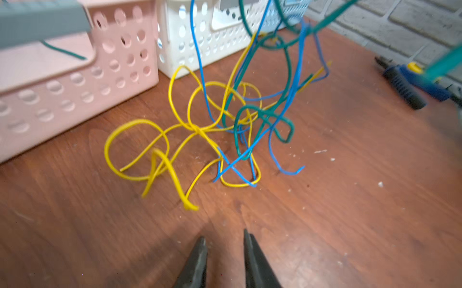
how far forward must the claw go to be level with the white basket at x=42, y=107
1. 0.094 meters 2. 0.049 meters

2

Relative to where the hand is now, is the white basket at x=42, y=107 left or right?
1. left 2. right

1

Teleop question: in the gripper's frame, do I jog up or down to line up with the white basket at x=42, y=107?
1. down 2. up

2

